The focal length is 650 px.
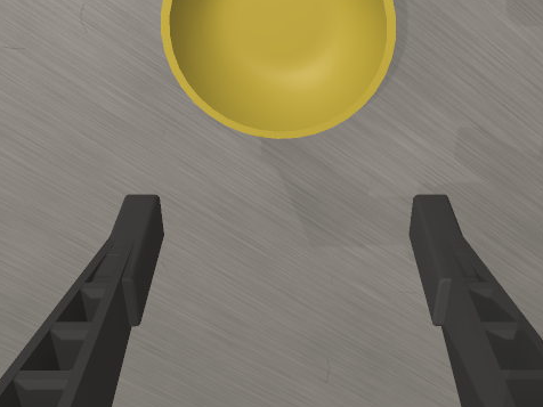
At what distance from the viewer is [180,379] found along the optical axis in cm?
35.8

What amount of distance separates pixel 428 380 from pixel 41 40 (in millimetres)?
251

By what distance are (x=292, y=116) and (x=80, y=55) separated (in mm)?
86

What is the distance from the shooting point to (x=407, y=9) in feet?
0.770

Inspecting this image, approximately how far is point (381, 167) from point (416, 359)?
120 mm

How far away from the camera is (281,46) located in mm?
241

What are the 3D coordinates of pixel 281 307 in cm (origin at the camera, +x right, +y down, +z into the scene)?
(0.5, 5.1, 32.3)

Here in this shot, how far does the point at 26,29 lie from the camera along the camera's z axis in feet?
0.816

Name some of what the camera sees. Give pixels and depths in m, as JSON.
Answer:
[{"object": "bowl", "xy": [278, 25], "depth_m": 0.237}]

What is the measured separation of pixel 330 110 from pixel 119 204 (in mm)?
110

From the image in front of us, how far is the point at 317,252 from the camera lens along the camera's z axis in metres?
0.302

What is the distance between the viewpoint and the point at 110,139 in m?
0.274

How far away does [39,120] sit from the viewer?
10.67 inches

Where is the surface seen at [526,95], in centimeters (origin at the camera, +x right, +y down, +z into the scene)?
(9.9, -4.2, 25.0)

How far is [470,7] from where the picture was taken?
0.233 meters
